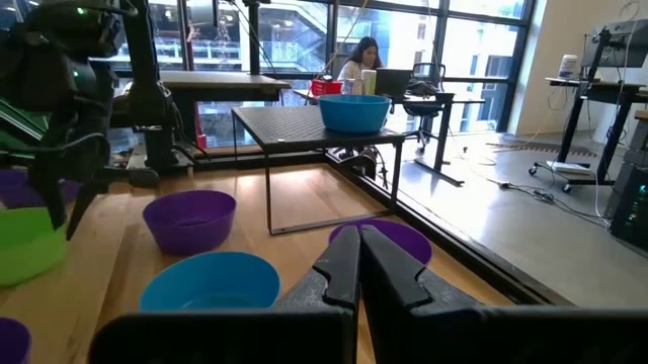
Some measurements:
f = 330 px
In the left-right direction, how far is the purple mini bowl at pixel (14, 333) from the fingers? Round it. 25 cm left.
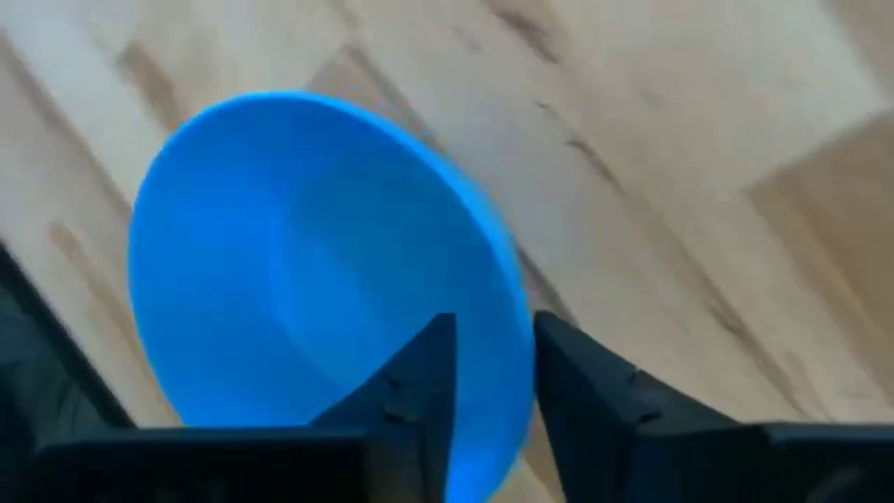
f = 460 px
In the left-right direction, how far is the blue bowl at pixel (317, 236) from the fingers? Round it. 5 cm left.
